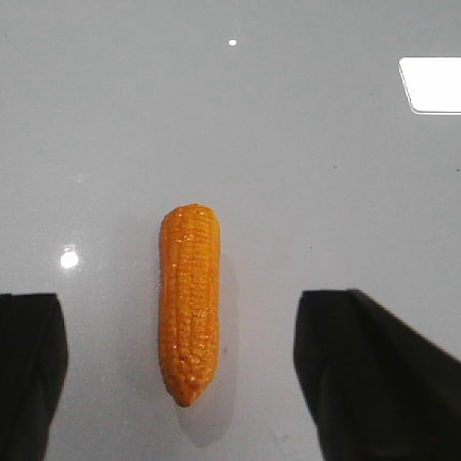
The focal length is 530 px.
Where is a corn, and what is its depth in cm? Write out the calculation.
Pixel: (190, 233)
Edge pixels: (187, 405), (190, 205)
Size in the image = sqrt((190 - 187)^2 + (405 - 205)^2) = 200 px
True size: about 13.1 cm
Distance from the camera = focal length * true size / size in the image = 530 * 13.1 / 200 = 34.7 cm
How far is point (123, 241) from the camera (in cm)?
41.8
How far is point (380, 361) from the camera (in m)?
0.090
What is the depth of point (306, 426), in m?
0.328
